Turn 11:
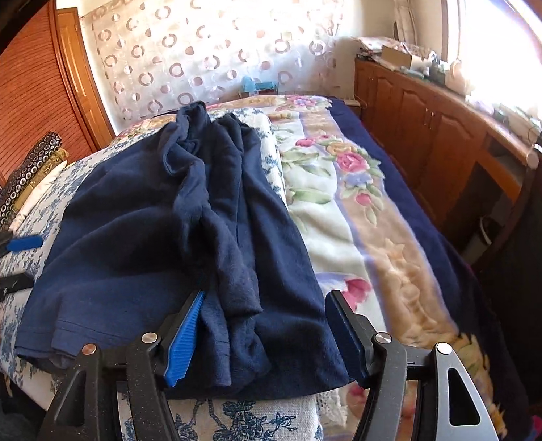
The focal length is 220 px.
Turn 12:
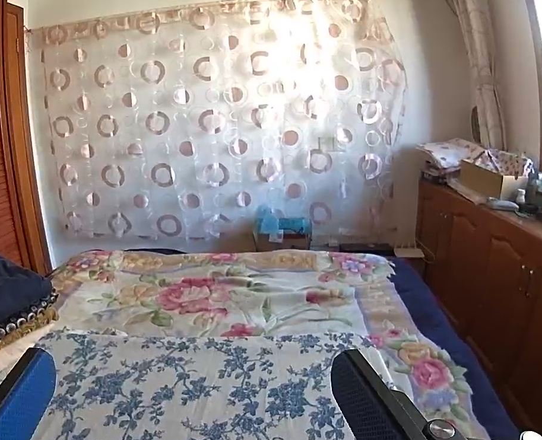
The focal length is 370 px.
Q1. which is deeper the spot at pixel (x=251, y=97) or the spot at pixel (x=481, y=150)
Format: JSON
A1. {"answer": "spot at pixel (x=251, y=97)"}

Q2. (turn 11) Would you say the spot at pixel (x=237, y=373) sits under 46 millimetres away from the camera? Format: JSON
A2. {"answer": false}

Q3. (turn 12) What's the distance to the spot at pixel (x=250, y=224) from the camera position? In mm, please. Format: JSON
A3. {"answer_mm": 2232}

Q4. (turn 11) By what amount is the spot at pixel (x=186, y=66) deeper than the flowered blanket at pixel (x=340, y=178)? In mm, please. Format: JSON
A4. {"answer_mm": 901}

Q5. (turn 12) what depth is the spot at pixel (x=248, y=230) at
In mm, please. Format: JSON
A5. {"answer_mm": 2241}

